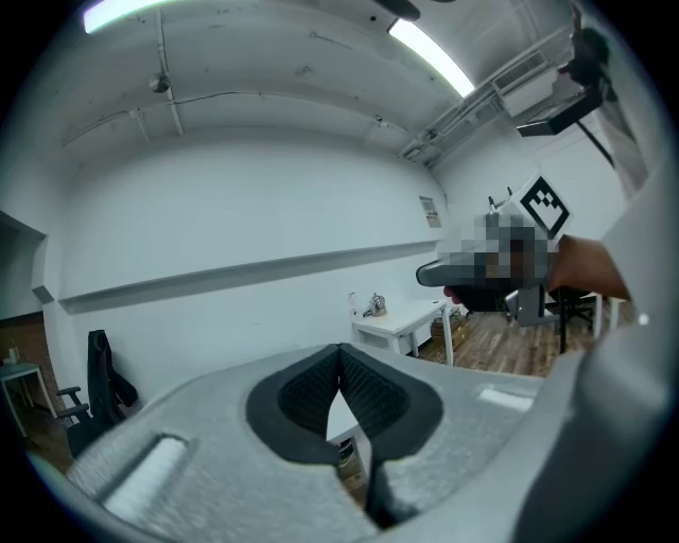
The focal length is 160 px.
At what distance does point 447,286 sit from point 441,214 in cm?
306.9

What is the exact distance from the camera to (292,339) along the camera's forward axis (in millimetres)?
1287

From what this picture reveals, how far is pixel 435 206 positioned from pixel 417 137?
3.929 feet

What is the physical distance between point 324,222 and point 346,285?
66.3 cm

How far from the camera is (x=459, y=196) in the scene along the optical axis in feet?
8.10

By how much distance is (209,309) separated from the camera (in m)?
1.05

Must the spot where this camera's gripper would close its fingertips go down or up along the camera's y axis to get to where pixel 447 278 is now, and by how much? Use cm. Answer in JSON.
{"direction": "up", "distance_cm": 4.3}

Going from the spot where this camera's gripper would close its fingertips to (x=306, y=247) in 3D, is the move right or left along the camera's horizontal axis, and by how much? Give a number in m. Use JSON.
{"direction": "left", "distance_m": 0.307}

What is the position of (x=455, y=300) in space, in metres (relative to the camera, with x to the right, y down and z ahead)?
(0.160, 0.044, 0.194)

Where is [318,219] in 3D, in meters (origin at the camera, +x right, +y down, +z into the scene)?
(-0.207, -0.475, 1.460)

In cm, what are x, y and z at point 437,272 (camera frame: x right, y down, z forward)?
(11.1, 0.3, 16.8)

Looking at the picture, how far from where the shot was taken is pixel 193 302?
1003 millimetres

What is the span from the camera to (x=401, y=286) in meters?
1.93

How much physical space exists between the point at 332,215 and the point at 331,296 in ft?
2.59

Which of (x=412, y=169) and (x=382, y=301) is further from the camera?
(x=412, y=169)

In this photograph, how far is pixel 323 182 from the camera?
1561 mm

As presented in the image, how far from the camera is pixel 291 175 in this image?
4.658ft

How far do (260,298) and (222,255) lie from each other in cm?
46.2

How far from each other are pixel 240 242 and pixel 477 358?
8.494ft

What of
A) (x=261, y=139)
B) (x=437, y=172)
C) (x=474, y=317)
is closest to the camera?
(x=261, y=139)

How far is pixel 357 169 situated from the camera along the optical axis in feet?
5.98

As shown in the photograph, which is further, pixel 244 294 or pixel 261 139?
pixel 261 139

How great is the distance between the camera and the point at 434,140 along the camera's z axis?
206.5cm

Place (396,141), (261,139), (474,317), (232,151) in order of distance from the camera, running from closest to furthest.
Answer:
(232,151) < (261,139) < (396,141) < (474,317)

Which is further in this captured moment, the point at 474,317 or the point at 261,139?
the point at 474,317

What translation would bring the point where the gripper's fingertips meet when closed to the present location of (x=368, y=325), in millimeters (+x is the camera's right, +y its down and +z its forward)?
(232, 427, 1217)

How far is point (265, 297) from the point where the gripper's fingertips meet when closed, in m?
1.33
